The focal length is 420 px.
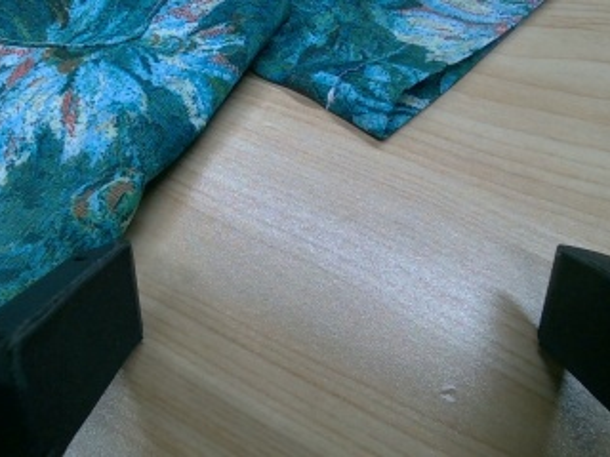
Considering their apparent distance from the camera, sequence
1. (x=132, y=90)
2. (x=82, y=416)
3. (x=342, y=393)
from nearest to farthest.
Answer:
(x=82, y=416) < (x=342, y=393) < (x=132, y=90)

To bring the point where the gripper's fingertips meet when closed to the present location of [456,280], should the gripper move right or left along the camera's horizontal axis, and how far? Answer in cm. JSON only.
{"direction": "right", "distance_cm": 2.9}

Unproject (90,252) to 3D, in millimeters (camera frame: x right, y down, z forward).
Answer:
(-40, 4, 76)

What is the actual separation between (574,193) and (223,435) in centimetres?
10.8

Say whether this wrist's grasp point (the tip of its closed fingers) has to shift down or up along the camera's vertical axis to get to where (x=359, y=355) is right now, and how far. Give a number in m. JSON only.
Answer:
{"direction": "down", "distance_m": 0.022}

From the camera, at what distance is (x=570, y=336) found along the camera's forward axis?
0.07m

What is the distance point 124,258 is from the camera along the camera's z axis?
7.8 centimetres

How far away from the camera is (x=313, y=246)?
0.347ft

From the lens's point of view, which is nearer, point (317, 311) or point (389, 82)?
point (317, 311)

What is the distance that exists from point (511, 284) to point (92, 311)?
92 mm

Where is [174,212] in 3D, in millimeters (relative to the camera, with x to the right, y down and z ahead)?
(-35, -4, 110)

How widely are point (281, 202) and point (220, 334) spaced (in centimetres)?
3.8

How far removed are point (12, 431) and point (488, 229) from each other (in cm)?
10.6

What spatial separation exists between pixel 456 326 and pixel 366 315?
0.068 ft

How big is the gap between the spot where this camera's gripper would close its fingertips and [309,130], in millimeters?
38

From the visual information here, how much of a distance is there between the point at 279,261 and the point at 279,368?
0.03 m

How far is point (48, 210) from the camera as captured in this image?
9.6 centimetres

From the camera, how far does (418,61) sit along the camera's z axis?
0.13 meters

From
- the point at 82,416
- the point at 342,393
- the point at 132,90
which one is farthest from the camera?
the point at 132,90

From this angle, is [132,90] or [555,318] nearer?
[555,318]

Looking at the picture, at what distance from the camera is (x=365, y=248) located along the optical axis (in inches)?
4.15

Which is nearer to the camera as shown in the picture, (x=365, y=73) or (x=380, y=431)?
(x=380, y=431)

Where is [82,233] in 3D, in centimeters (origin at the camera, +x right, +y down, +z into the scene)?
(-5.0, 0.1, 9.3)

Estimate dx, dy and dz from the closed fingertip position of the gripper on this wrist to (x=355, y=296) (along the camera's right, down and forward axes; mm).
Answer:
(5, 10, -13)

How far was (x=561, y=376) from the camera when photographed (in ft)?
0.30

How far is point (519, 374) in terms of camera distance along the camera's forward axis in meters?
0.09

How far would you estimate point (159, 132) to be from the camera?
4.13 inches
